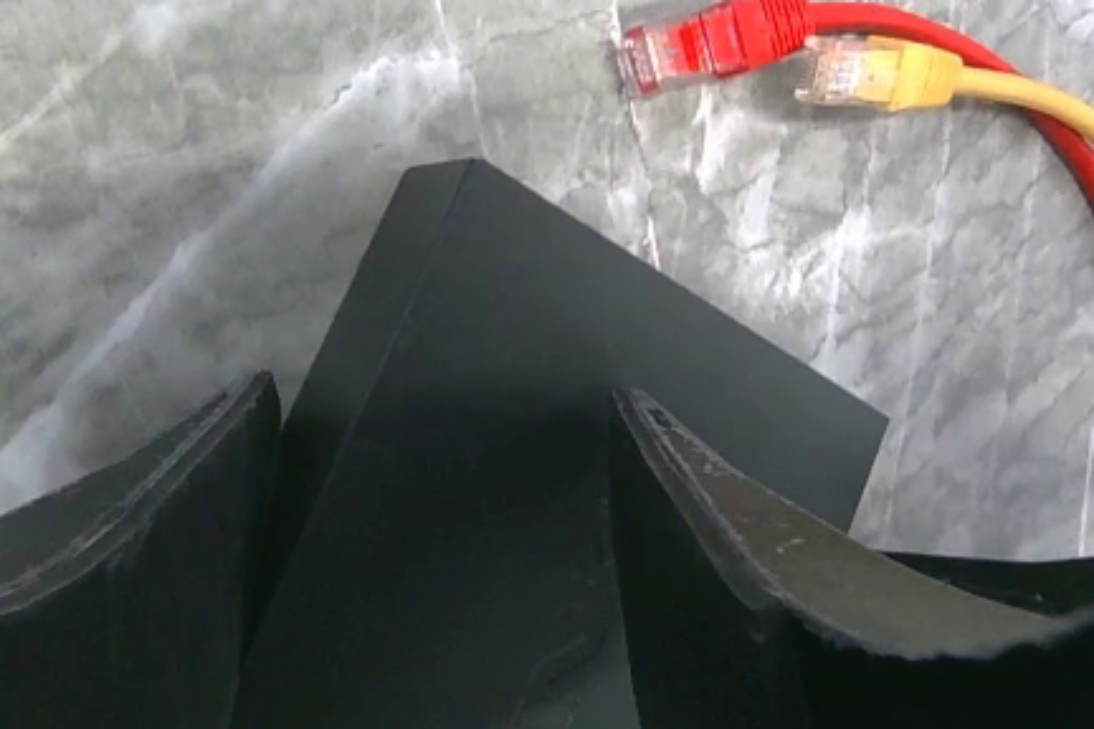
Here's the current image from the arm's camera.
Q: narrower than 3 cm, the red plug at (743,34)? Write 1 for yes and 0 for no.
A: 1
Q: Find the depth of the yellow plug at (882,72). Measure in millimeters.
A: roughly 190 mm
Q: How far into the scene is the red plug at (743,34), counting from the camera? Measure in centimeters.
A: roughly 18.4 cm
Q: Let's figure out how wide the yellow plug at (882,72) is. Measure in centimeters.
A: roughly 1.3 cm
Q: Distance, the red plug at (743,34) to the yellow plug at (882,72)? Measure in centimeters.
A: roughly 3.0 cm
